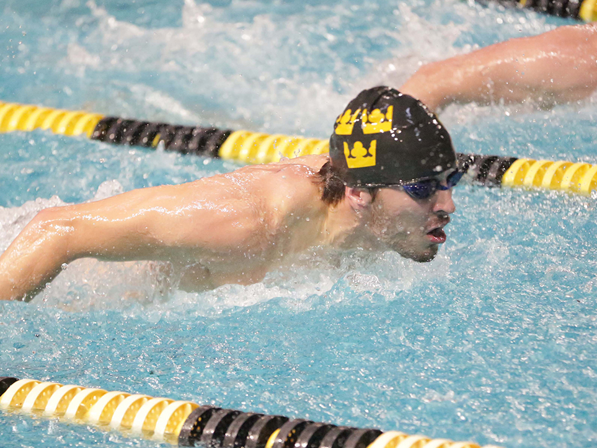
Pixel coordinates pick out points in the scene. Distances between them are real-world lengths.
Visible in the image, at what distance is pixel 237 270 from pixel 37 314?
0.66 metres

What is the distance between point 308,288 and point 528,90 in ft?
7.31

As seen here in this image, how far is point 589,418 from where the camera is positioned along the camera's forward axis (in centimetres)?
503

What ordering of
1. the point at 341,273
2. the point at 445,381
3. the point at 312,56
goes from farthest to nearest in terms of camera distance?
the point at 312,56
the point at 341,273
the point at 445,381

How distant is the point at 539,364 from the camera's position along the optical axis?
18.2ft

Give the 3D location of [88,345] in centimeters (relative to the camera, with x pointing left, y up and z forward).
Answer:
(63, -36, 604)

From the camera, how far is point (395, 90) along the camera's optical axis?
18.3 ft

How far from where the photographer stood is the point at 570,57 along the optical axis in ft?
26.7

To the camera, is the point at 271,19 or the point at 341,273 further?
the point at 271,19

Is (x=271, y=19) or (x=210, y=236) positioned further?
(x=271, y=19)

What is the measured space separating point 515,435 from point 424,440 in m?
0.29

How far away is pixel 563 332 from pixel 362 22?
208 inches

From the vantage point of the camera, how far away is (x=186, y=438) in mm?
4968

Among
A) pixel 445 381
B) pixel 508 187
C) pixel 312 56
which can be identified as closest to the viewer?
pixel 445 381

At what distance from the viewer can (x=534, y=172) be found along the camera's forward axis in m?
7.73

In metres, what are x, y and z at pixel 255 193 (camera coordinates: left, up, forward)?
(0.12, 0.09, 5.64)

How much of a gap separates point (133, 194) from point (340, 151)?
58cm

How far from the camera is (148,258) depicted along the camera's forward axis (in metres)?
5.67

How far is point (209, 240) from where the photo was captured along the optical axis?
5522 millimetres

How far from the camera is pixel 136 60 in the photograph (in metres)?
10.5

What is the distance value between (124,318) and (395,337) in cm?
91

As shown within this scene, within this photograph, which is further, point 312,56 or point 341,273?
point 312,56

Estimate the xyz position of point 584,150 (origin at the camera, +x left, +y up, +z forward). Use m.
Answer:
(-1.15, 0.30, 8.14)
